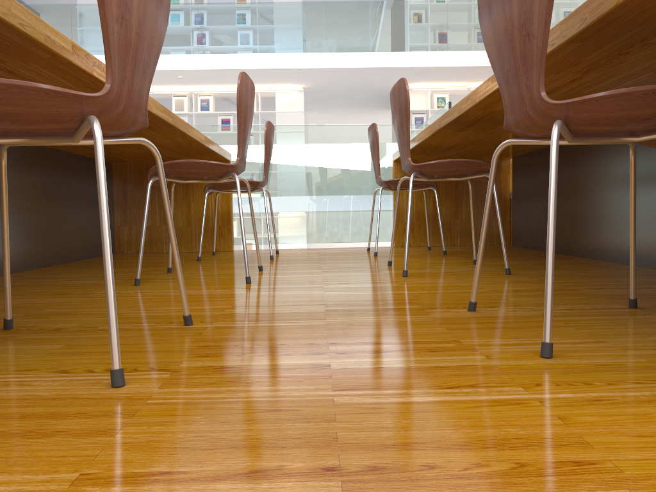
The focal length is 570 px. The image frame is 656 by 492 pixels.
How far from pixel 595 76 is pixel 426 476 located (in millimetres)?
1295

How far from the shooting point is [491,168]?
1189 mm

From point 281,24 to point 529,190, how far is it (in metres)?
6.06

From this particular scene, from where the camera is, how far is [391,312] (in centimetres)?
126

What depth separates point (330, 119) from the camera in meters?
12.7

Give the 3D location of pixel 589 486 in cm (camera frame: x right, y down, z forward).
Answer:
(21, 19, 45)

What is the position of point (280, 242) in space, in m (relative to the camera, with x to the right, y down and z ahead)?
(-0.31, -0.02, 3.69)

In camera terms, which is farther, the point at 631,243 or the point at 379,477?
the point at 631,243

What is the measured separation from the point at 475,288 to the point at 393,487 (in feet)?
2.76

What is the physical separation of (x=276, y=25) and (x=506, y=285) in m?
7.48

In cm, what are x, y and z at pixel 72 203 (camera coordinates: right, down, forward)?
(-131, -22, 290)

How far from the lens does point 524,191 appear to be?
3357 millimetres

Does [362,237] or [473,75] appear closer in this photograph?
[362,237]

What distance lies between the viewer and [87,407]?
661 millimetres

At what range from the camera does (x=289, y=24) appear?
8.27 metres

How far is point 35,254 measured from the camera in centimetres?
252

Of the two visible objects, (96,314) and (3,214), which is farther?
(96,314)

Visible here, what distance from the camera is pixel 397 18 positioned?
8296 mm

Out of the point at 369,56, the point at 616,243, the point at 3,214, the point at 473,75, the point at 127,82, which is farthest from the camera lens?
the point at 473,75

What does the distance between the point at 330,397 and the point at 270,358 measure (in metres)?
0.21

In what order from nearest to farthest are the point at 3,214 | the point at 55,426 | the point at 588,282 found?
the point at 55,426 < the point at 3,214 < the point at 588,282

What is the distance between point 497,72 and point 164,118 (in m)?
1.25

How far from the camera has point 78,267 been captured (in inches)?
101
